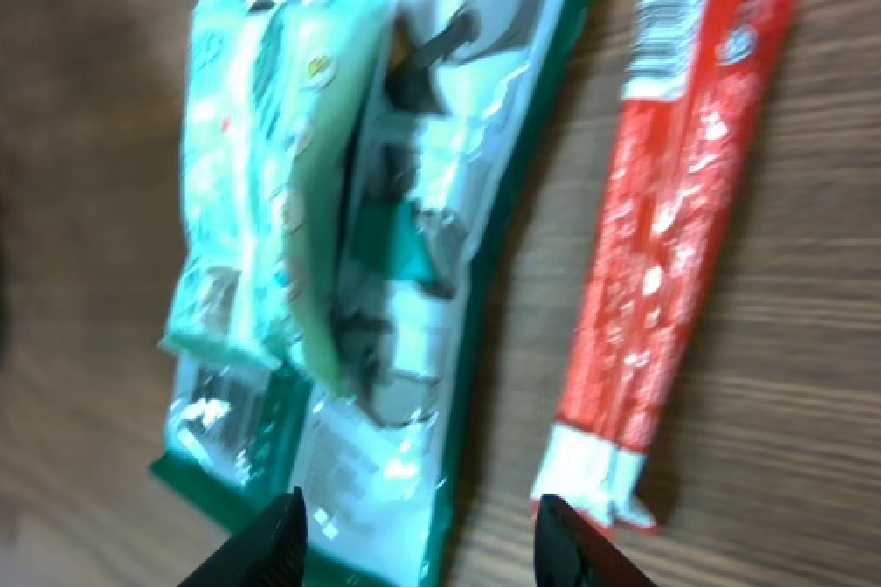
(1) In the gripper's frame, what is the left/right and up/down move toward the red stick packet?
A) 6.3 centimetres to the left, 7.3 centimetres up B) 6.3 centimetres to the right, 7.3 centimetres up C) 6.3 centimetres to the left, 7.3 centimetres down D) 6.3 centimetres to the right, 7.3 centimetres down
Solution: B
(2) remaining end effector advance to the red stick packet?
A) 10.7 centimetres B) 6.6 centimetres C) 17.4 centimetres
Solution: B
